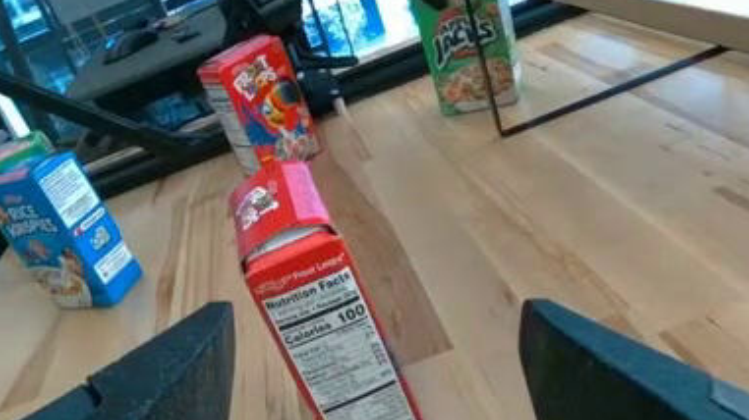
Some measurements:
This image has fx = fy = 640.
(1) Assuming the green cereal box at (445, 26) stays put, should the red box at (301, 273) be carried down or up in the picture to reach it?
Solution: up
(2) The red box at (301, 273) is the destination. Which way should the green cereal box at (445, 26) be pushed: left or right?
Solution: left
(3) Which is it for the blue box at (40, 199) to reach the red box at (301, 273): farther from the camera, or closer to it?
Solution: closer
(4) Where is the red box at (301, 273) relative to the blue box at (40, 199) in the image, left or right?
Solution: right
(5) Is the green cereal box at (445, 26) farther from or closer to the camera than the red box at (301, 273)? State which.
Solution: farther
(6) In the wrist camera image, which vertical direction is the green cereal box at (445, 26) from the blue box at (40, 199)? Reply with down or up.
Solution: up
